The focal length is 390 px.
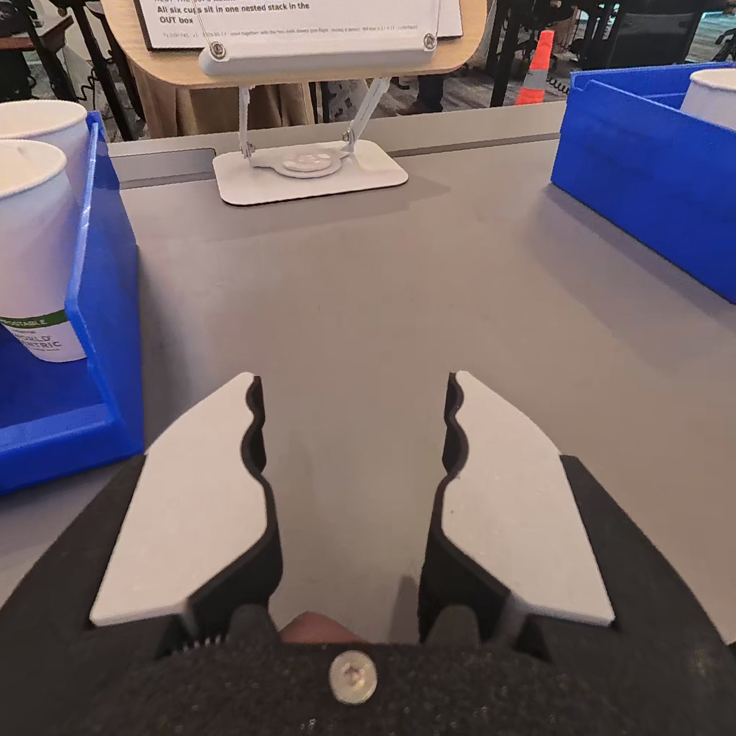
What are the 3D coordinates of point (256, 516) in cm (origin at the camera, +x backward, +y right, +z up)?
(-7.2, -2.1, -2.9)

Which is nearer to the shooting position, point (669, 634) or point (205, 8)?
point (669, 634)

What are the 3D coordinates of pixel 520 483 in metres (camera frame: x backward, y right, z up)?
(-0.081, 0.032, -0.025)

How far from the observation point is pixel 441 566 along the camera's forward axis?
69 mm

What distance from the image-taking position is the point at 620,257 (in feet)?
1.259

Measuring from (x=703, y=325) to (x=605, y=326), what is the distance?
75 mm

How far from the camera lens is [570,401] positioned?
25.5 centimetres

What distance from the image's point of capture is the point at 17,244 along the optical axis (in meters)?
0.209

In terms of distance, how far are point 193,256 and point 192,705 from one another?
0.389 meters

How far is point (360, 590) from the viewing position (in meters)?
0.170

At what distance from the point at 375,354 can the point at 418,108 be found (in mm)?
3664

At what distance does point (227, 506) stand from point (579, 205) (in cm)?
51.2

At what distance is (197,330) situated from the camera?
29.9 centimetres

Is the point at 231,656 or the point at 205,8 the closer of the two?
the point at 231,656

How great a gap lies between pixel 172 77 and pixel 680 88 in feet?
1.763

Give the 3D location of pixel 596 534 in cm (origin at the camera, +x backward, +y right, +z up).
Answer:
(-7.0, 4.1, -3.1)

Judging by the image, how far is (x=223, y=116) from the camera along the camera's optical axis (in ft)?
5.269

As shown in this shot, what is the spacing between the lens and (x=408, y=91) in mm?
3892

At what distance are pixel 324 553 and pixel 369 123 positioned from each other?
0.685m

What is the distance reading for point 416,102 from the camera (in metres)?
3.330

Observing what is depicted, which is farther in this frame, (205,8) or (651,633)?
(205,8)
